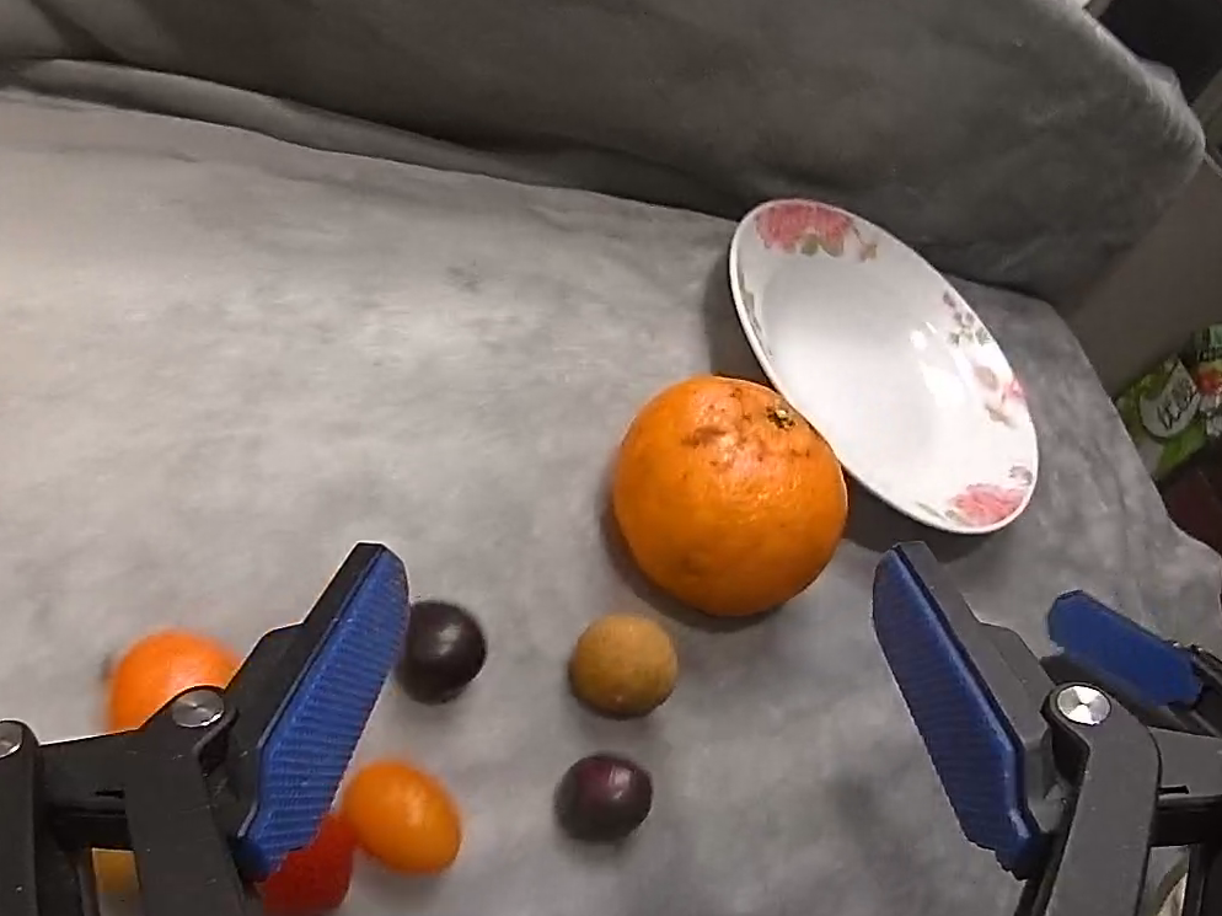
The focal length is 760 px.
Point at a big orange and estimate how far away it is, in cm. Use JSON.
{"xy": [728, 496], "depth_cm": 19.9}
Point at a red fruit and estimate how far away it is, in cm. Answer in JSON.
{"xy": [312, 877], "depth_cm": 11.3}
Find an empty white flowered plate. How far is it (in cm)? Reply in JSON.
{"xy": [902, 385], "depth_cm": 35.4}
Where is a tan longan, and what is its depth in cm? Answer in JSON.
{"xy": [622, 664], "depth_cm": 18.2}
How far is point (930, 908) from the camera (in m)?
0.182
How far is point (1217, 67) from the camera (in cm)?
145.9
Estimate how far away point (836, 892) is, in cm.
17.6
